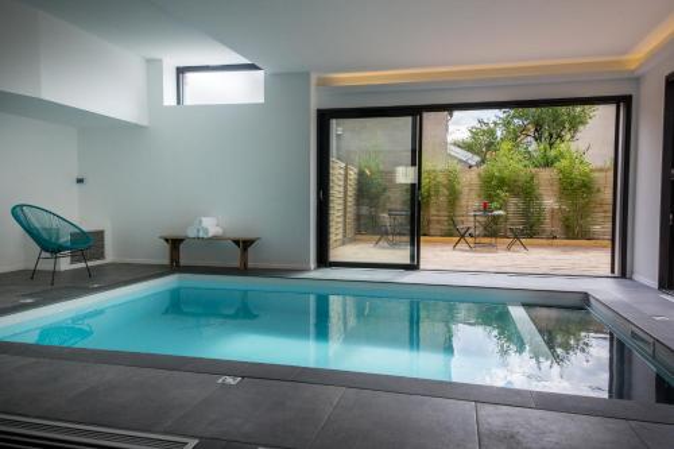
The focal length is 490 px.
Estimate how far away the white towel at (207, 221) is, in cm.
661.3
